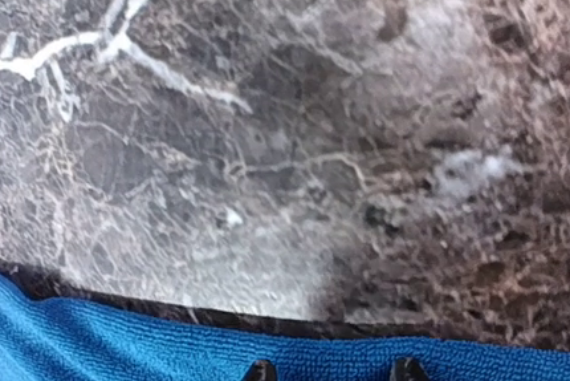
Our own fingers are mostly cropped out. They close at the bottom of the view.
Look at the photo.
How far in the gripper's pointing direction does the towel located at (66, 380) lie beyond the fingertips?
15 mm.
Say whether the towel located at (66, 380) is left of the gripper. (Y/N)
Y.
